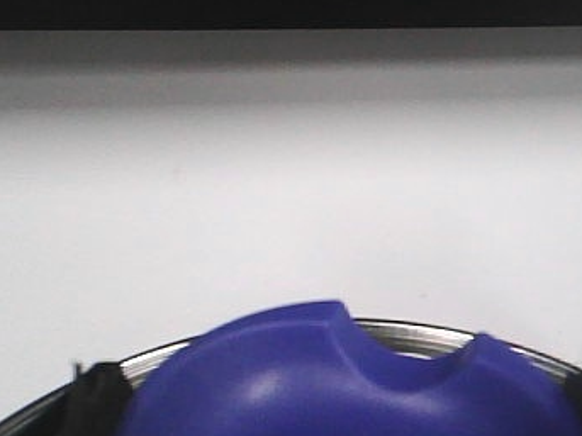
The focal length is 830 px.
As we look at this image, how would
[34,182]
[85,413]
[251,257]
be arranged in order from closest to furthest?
[85,413], [34,182], [251,257]

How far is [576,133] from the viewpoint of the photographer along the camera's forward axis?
1.350 feet

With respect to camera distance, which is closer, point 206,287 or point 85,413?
point 85,413

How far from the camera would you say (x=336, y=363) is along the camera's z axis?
109 millimetres

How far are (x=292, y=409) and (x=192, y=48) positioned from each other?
0.937 feet

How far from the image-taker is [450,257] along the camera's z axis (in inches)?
16.73

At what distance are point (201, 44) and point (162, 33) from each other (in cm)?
1.7

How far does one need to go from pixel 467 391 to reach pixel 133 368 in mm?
61

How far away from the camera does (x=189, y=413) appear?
10.4cm

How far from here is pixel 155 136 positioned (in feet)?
1.25

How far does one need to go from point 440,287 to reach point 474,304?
2.2 centimetres

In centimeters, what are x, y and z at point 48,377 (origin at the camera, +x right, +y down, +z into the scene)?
(-11.6, 7.6, 41.6)

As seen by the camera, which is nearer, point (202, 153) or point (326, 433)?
point (326, 433)

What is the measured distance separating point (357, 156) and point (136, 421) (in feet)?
1.01

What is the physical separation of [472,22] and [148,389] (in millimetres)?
256

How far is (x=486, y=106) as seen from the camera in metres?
0.40

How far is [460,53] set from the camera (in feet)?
1.28

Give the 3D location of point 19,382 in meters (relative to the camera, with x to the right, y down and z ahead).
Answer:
(-0.129, 0.078, 0.415)

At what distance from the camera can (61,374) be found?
0.42 m

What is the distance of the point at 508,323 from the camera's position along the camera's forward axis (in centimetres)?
44.3

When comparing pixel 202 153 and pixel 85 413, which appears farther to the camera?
pixel 202 153

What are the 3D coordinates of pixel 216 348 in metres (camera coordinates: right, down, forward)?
(-0.009, 0.017, 0.109)

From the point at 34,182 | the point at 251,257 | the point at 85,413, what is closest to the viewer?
the point at 85,413
